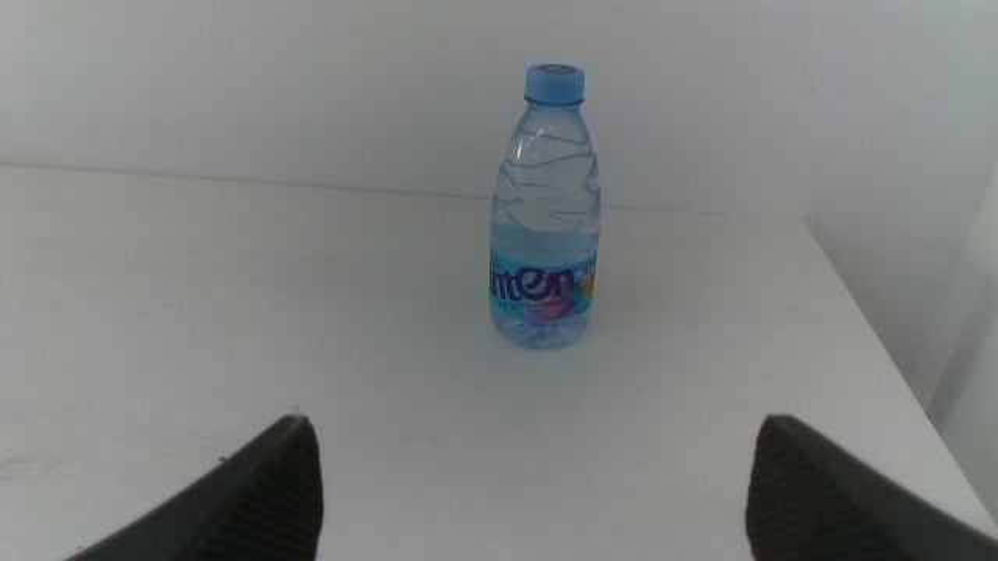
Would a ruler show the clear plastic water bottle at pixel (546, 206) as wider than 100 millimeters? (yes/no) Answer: No
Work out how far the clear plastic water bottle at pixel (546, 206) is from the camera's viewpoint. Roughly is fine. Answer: The clear plastic water bottle at pixel (546, 206) sits about 392 millimeters away.
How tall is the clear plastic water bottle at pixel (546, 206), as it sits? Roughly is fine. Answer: I'd say 162 millimeters.
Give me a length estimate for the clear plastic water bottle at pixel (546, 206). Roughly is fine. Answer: That's around 166 millimeters.
